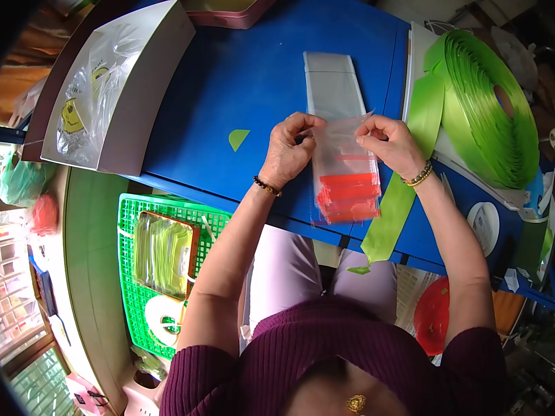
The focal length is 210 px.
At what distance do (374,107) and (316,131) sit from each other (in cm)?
12.7

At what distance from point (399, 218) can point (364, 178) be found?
10.2 centimetres

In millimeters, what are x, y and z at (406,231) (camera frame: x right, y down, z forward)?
(237, 42, 340)

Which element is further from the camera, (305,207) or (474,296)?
(305,207)

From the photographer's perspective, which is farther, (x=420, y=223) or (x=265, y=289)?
(x=265, y=289)

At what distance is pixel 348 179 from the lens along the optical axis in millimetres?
332

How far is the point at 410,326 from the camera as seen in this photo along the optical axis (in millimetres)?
582

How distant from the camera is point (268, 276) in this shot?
45.6 centimetres

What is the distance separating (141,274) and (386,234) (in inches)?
25.92

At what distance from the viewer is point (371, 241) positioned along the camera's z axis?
34.5 cm

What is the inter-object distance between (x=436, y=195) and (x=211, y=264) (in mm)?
323

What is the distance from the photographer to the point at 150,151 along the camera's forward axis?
1.150 feet

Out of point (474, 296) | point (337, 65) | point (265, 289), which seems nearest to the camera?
point (474, 296)

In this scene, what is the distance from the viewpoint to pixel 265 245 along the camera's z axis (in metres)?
0.465

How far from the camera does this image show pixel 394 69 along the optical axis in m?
0.323

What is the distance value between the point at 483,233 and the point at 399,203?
0.866 feet

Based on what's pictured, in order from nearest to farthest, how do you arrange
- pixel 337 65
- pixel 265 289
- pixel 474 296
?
pixel 474 296
pixel 337 65
pixel 265 289

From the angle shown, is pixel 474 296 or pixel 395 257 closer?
pixel 474 296

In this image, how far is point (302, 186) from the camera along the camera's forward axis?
348 mm

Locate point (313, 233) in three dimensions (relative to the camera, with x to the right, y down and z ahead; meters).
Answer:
(0.059, 0.042, 0.348)

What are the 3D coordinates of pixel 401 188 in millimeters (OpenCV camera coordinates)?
(220, -37, 335)

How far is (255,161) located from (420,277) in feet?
2.106

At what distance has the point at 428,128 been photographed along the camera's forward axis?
277mm
